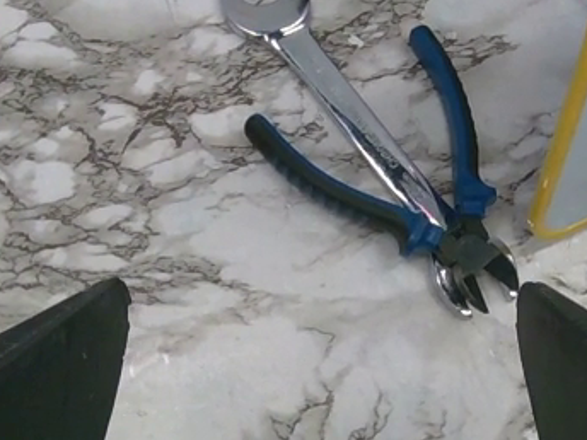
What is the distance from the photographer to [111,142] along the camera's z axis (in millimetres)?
338

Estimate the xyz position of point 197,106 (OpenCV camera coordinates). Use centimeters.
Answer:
(-4.8, -5.8, 34.6)

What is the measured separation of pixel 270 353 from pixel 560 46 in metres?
0.235

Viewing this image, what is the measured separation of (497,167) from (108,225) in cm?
19.9

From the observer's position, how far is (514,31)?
1.209ft

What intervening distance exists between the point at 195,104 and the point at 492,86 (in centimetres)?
16.0

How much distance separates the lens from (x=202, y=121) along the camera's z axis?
1.127ft

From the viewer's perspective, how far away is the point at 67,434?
121 mm

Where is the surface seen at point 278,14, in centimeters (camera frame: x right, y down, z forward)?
(-0.7, -10.8, 35.2)

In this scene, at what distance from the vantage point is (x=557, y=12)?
374mm

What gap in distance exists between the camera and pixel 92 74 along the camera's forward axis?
34.6cm

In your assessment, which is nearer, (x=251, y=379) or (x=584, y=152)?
(x=584, y=152)

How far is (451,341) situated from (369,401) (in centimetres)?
5.0

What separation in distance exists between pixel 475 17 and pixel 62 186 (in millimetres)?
238

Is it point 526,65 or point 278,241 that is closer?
point 278,241

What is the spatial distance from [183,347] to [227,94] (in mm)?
129

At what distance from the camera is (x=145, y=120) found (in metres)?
0.342

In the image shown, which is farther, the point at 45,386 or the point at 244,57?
the point at 244,57

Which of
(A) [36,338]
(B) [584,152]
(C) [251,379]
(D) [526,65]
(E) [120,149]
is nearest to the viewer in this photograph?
(A) [36,338]

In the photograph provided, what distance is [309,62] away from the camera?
34.8 cm

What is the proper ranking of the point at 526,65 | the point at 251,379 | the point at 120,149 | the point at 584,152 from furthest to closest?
the point at 526,65 > the point at 120,149 > the point at 251,379 > the point at 584,152

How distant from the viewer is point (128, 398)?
1.012ft

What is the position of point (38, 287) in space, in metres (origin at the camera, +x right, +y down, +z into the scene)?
(-0.117, 0.031, 0.319)
